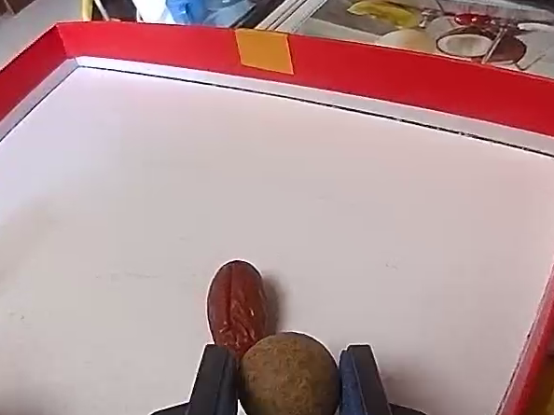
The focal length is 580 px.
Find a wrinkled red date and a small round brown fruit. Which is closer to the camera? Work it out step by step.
Wrinkled red date: at (242, 306), depth ≈ 14.6 cm
Small round brown fruit: at (291, 385), depth ≈ 11.4 cm
Compare the depths: 11.4 < 14.6
Closer to the camera: small round brown fruit
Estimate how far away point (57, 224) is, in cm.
20.8
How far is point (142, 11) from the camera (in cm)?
182.1
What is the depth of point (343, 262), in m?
0.164
